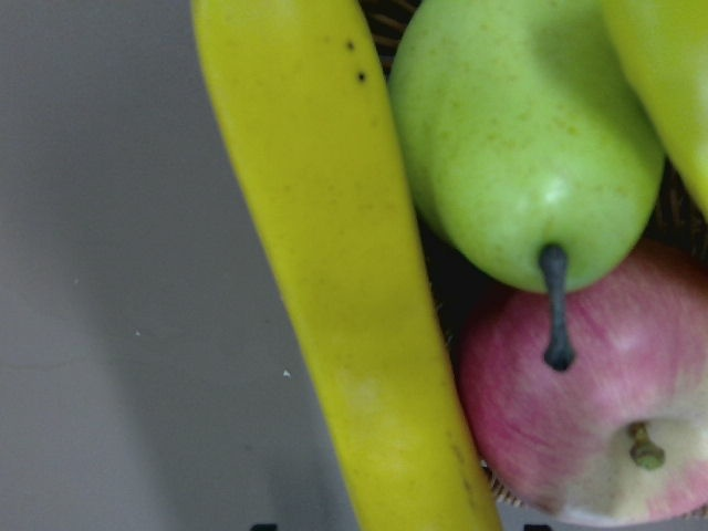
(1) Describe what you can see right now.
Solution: I see a close-up of fruit in a woven basket on a grey surface, with a long yellow banana, a green pear, a pink and pale apple, and part of another yellow item at the right edge.
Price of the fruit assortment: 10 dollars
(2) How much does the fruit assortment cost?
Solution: The fruit assortment costs 10 dollars.
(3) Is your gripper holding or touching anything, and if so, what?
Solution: I can't see my gripper clearly enough in this view to tell whether it is holding or touching anything.
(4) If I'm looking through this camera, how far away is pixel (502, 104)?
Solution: 9.3 cm
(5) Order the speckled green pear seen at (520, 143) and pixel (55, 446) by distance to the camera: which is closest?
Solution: the speckled green pear seen at (520, 143)
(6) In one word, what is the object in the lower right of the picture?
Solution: Apple
